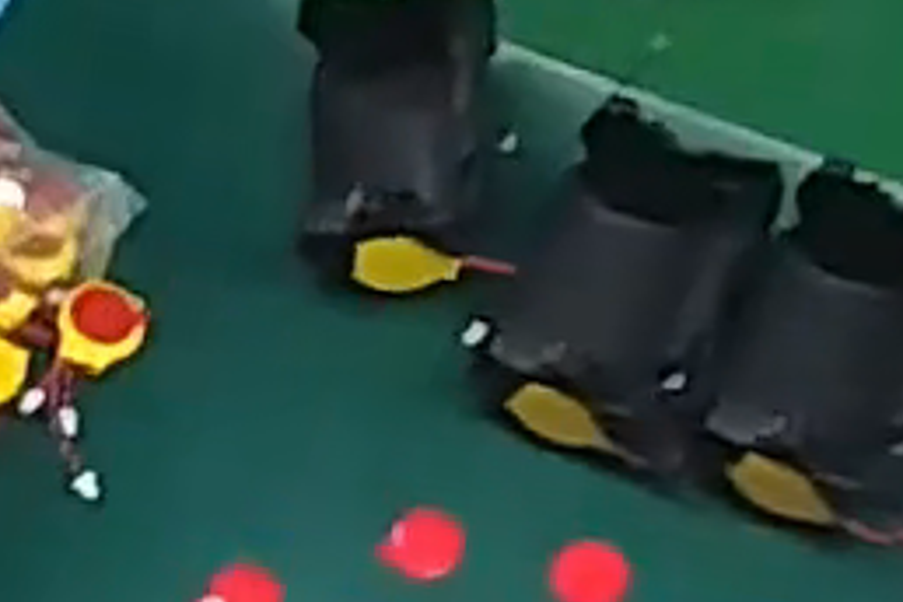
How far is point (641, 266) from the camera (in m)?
0.45
